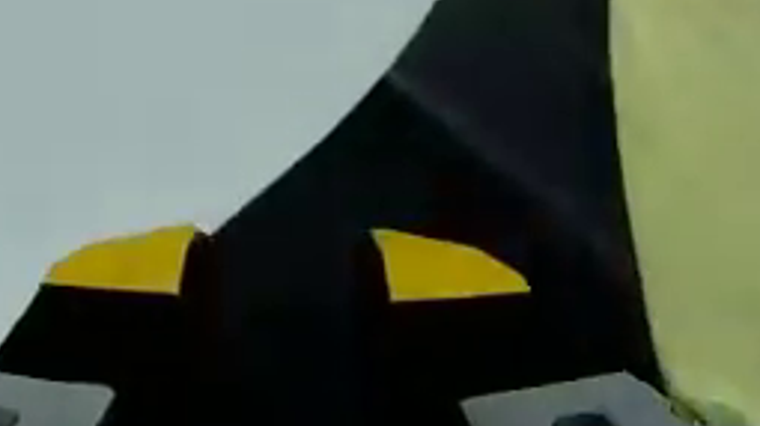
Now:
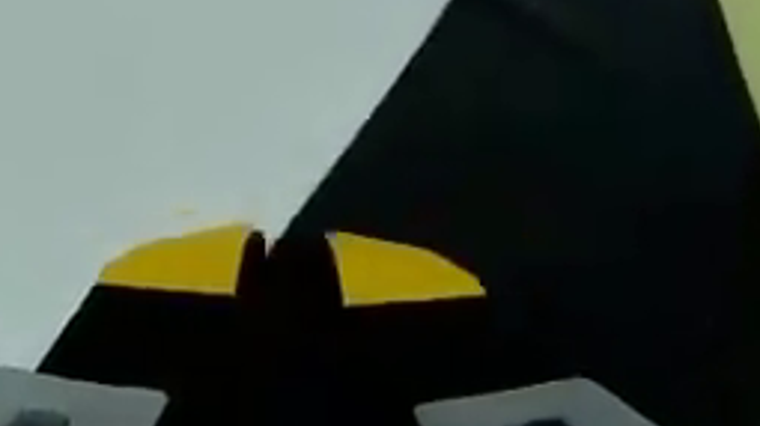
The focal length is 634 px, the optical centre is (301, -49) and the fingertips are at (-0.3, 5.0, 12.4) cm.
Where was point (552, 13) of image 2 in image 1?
[451, 131]
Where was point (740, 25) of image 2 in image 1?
[638, 164]
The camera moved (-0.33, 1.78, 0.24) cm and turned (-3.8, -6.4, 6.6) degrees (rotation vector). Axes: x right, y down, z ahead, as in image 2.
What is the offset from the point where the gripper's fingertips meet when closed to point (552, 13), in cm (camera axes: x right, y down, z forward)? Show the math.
Same point in image 1: (451, 131)
Lens distortion: too large to triangulate
Estimated depth ≈ 16.5 cm
Right of the camera ≈ 6.9 cm
Down from the camera ≈ 1.7 cm
From the fingertips = (right, down, depth) − fingertips = (6.9, 1.7, 16.5) − (-0.3, 5.0, 12.4) = (7.2, -3.3, 4.1) cm
Between the fingers? no
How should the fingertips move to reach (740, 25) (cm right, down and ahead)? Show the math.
Same point in image 1: (638, 164)
Lens distortion: too large to triangulate
Estimated depth ≈ 16.5 cm
Right of the camera ≈ 13.9 cm
Down from the camera ≈ 2.4 cm
From the fingertips = (right, down, depth) − fingertips = (13.9, 2.4, 16.5) − (-0.3, 5.0, 12.4) = (14.2, -2.6, 4.1) cm
Between the fingers? no
